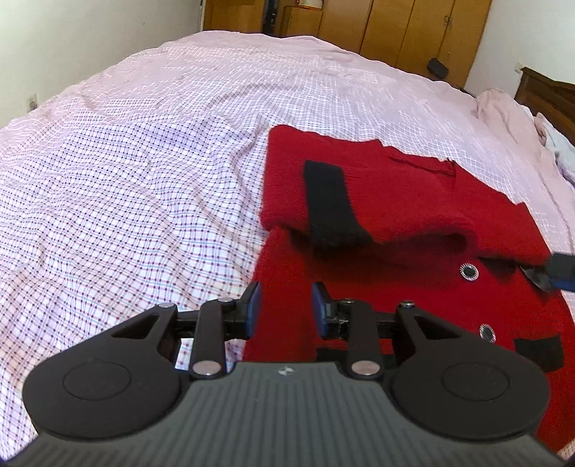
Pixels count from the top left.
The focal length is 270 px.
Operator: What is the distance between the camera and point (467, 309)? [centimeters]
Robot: 19.5 centimeters.
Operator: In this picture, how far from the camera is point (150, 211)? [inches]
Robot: 8.7 inches.
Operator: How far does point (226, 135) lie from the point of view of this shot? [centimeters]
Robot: 30.0 centimeters.
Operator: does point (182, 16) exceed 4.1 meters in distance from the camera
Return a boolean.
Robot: False
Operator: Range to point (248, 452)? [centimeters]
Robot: 3.6 centimeters.
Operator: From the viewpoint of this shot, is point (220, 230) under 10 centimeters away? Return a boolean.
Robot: False
